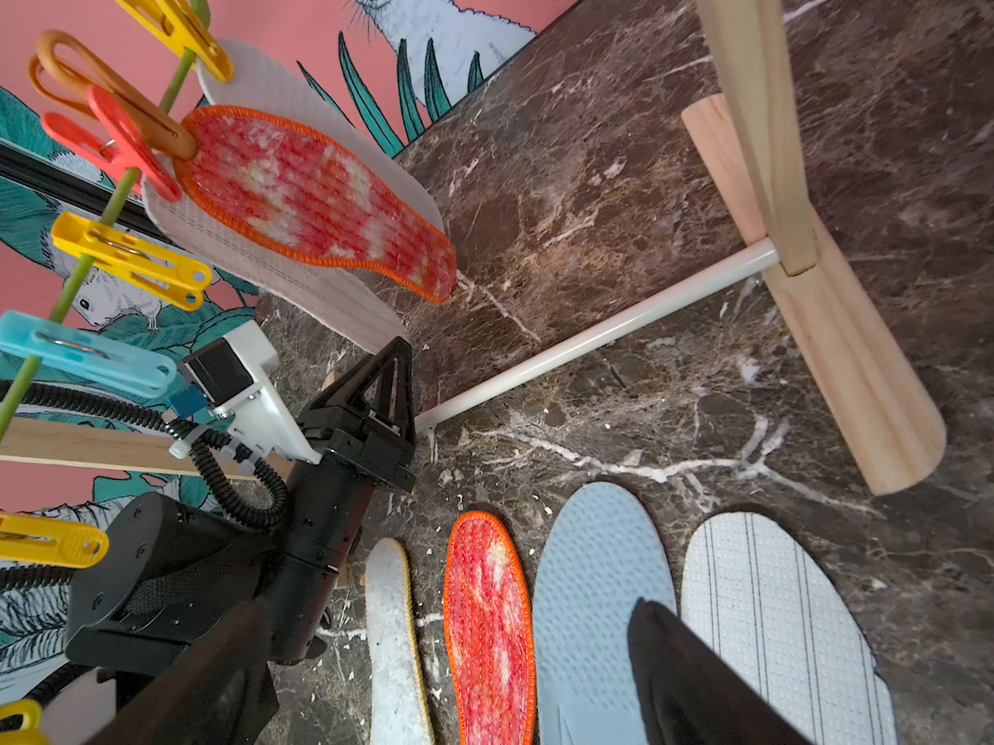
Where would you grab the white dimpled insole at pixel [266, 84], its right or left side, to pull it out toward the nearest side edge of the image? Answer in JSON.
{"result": "left"}

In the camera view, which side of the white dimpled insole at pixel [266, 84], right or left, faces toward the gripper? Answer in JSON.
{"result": "right"}

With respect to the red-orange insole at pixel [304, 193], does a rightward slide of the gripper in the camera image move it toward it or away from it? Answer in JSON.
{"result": "away from it"}

